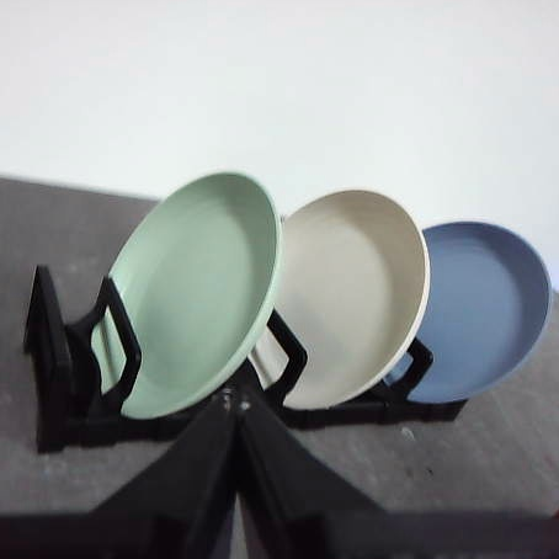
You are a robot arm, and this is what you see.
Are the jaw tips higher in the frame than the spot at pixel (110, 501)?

Yes.

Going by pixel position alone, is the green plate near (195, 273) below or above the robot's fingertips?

In the photo, the green plate near (195, 273) is above the robot's fingertips.

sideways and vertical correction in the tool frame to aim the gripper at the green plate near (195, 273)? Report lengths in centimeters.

The alignment correction needed for the green plate near (195, 273) in the end effector's frame is 3.2 cm to the left and 6.8 cm down.

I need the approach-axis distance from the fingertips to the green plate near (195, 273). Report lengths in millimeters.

304 mm ahead.

